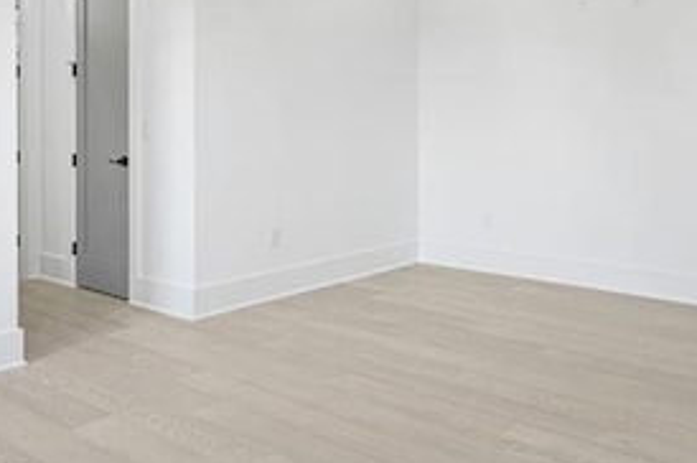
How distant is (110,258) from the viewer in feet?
17.4

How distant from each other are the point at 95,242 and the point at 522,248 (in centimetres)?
299

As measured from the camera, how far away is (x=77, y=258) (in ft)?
18.5

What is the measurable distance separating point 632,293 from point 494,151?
1453 millimetres

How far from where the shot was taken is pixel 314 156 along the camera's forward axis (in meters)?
5.36

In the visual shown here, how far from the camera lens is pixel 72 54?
5.47 m

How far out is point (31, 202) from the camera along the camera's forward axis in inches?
232

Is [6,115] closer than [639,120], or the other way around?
[6,115]

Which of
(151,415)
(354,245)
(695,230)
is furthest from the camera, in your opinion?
(354,245)

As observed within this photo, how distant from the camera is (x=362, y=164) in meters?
5.72

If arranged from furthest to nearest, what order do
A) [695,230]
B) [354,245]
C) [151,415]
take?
[354,245] > [695,230] > [151,415]

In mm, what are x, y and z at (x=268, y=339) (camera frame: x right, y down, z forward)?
(-410, 557, 4317)

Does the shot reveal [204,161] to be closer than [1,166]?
No

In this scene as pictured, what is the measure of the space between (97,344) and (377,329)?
4.86 ft

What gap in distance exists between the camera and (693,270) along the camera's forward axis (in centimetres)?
471

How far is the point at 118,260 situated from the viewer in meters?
5.24

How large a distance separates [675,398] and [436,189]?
3086 mm

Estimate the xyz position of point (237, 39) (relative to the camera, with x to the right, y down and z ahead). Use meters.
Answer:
(-0.68, -1.22, 4.76)

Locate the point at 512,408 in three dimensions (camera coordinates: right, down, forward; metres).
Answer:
(0.70, 0.72, 3.26)

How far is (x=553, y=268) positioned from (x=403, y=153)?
1.50m

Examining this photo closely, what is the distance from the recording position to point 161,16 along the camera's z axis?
4698 millimetres

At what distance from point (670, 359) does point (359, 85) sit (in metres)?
2.96

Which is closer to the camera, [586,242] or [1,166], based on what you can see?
[1,166]
